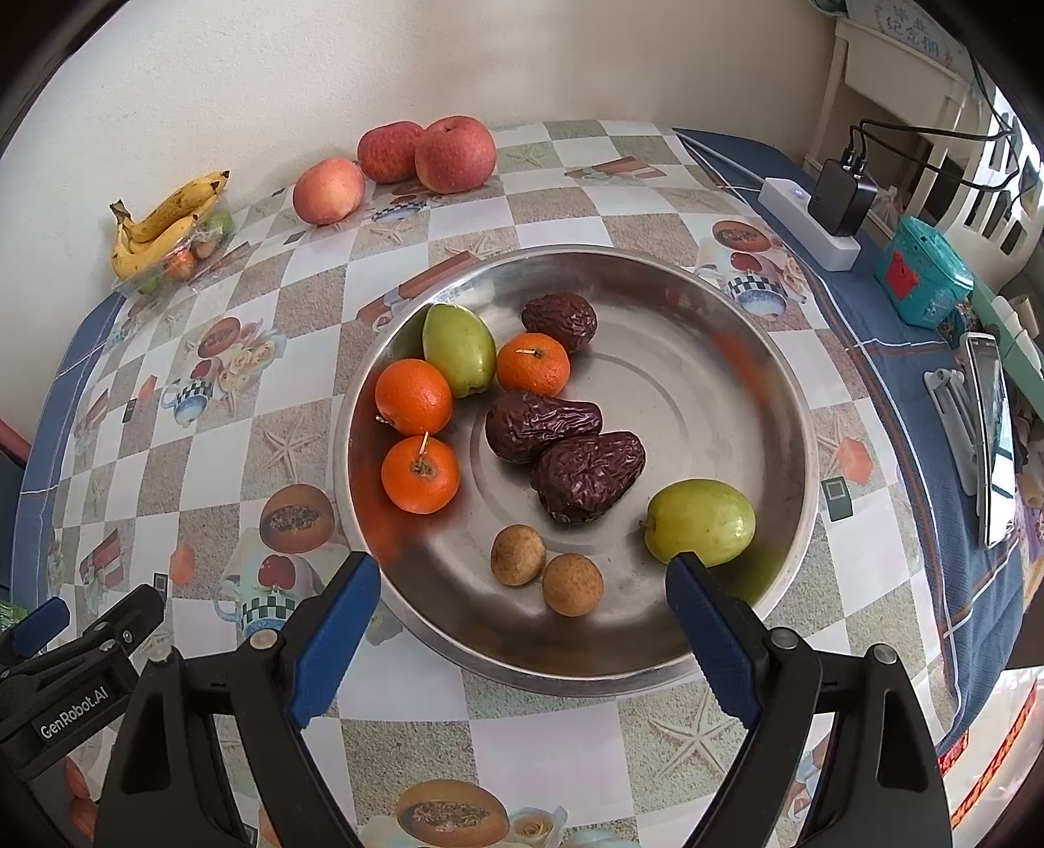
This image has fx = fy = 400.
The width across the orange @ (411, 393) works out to 4 cm.
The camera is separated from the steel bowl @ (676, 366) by 21 cm.
